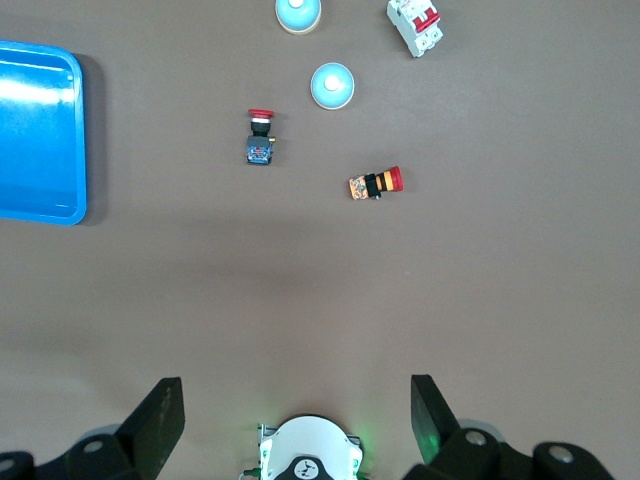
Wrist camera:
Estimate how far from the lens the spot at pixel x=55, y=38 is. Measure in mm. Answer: Depth: 575 mm.
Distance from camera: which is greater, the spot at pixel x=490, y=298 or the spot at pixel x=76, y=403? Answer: The spot at pixel x=76, y=403, by depth.
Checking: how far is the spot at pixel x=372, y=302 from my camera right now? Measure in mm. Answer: I'd say 646 mm.
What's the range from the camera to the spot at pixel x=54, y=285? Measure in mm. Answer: The camera is 673 mm from the spot at pixel x=54, y=285.
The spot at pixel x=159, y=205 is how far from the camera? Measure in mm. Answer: Approximately 627 mm.
